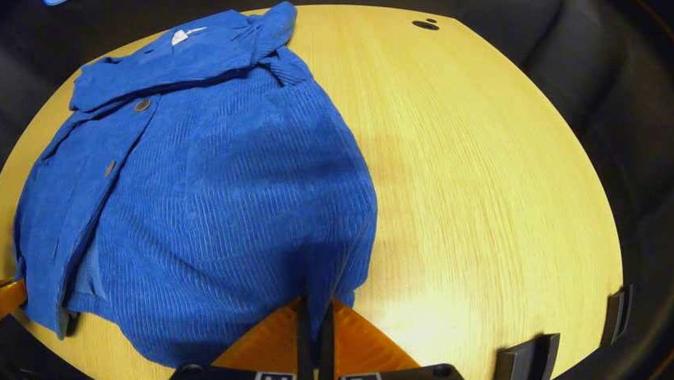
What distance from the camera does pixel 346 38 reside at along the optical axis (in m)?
0.331

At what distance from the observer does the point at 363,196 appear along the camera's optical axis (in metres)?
0.163

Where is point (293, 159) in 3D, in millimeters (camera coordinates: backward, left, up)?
(-179, 31, 25)

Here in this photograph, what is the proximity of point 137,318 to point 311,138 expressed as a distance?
193 mm

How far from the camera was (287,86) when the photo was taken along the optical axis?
0.746 ft

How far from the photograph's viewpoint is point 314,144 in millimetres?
185

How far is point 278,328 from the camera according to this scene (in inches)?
3.84

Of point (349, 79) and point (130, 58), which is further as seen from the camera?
point (130, 58)

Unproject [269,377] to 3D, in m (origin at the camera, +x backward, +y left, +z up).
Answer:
(-0.057, 0.019, -0.066)

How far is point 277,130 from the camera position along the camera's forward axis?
7.60 inches

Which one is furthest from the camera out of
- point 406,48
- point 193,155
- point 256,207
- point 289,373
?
point 406,48

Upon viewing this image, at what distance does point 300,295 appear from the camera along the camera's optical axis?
13.2 centimetres

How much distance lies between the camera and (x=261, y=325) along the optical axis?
0.098 meters

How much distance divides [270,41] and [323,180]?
0.256 m

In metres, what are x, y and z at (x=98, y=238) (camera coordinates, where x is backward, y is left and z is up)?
(-0.135, 0.191, -0.041)

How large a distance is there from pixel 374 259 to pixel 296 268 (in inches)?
2.05

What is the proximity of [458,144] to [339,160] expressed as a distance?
120 millimetres

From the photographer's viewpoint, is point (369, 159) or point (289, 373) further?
point (369, 159)

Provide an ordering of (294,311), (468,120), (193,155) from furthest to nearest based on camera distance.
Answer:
(468,120) > (193,155) > (294,311)

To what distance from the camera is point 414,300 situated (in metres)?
0.146

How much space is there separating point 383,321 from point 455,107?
0.795 feet

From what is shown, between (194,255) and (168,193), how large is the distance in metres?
0.064

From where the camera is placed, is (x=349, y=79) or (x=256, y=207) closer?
(x=256, y=207)
